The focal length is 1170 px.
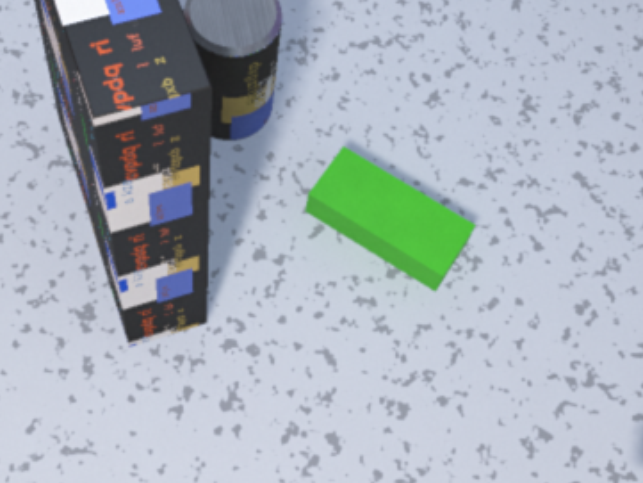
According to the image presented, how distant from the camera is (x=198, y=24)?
0.759m

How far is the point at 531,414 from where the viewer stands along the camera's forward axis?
0.799 m

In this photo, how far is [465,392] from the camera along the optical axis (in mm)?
800

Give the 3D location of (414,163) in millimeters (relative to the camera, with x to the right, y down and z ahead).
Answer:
(69, -59, 870)

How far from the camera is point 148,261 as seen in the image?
26.50 inches

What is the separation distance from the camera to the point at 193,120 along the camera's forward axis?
546 millimetres

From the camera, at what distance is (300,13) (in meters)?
0.917

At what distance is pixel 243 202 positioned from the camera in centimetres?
84.4

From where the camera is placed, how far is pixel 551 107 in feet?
2.959

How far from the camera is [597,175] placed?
881 mm

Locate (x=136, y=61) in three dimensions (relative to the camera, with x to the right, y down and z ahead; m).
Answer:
(-0.085, -0.082, 0.526)
